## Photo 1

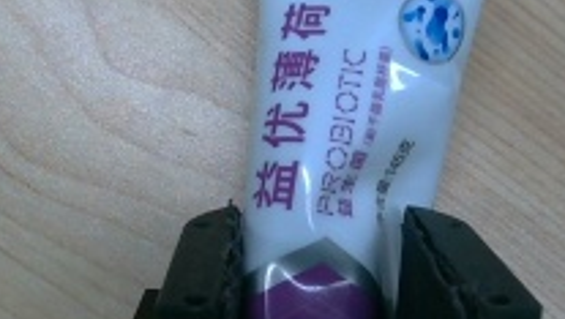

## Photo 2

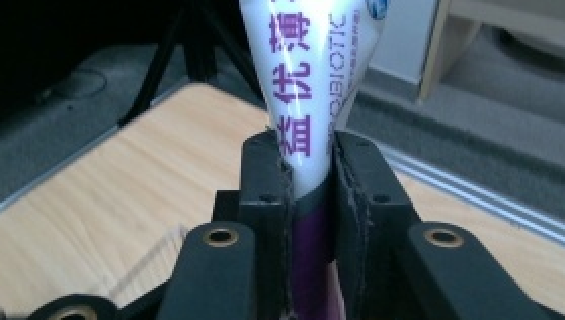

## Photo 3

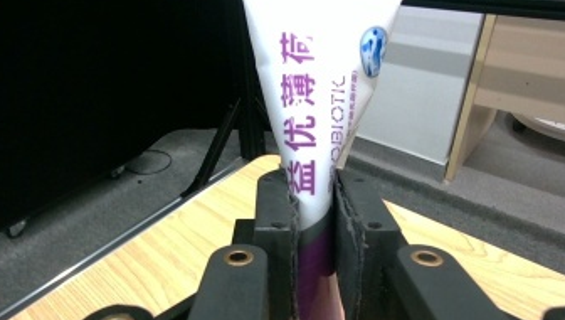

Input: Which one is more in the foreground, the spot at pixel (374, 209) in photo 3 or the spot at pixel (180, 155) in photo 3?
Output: spot at pixel (374, 209) in photo 3
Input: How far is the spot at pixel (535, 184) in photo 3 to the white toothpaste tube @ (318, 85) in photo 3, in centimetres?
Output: 160.6
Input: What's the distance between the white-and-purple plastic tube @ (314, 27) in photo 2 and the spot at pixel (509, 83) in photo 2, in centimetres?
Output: 173.4
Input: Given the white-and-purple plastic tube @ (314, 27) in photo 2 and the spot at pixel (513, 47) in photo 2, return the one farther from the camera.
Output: spot at pixel (513, 47) in photo 2
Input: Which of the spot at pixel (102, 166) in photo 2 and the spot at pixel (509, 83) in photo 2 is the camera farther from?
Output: spot at pixel (509, 83) in photo 2
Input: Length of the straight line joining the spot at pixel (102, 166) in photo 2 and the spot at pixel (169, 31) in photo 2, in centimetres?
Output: 110.3
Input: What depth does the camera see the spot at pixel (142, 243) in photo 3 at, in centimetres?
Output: 39.2
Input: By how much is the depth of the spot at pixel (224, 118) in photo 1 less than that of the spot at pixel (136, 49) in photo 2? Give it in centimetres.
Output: 175.5
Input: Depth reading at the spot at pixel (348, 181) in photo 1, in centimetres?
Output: 8.5
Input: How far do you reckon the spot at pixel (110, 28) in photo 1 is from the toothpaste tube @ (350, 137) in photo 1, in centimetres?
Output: 6.1
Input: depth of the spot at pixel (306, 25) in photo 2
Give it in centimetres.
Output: 8.2
